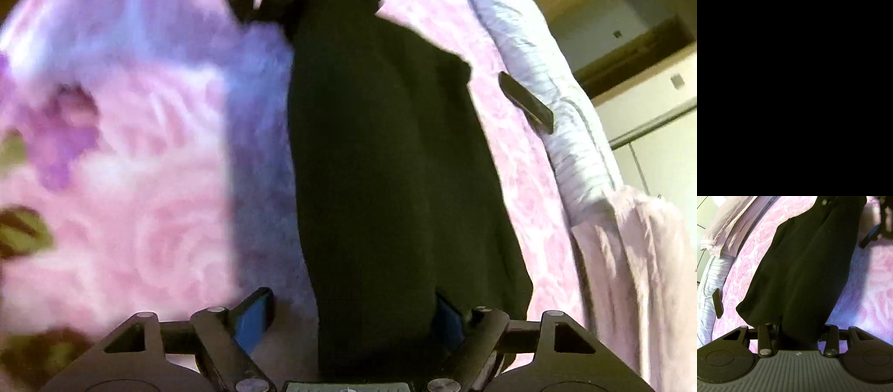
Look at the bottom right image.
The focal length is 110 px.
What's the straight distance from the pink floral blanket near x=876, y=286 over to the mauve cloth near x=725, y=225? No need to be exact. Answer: 68 cm
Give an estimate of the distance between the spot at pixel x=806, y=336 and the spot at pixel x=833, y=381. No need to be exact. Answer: 6 cm
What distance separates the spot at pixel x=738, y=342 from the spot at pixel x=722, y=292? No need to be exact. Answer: 60 cm
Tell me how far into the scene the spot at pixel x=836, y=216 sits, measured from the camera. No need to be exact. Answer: 10 cm
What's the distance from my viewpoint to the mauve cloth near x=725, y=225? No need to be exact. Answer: 44 cm
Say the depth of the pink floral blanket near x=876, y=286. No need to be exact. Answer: 13 cm
